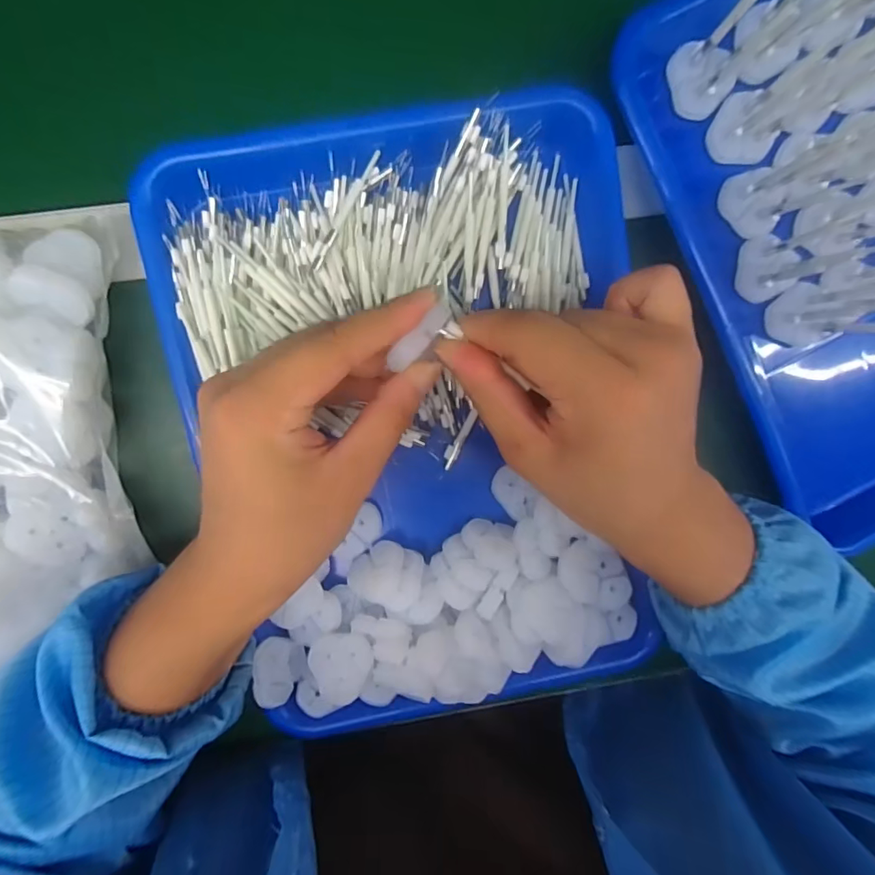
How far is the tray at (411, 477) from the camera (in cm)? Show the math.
Edges: (350, 117), (444, 711)
Physical size ≈ 33.3 cm
Apparent size = √((444 - 350)² + (711 - 117)²) = 601 px
Focal length ≈ 510 px
Depth = focal length × physical size / apparent size = 510 × 33.3 / 601 = 28.3 cm
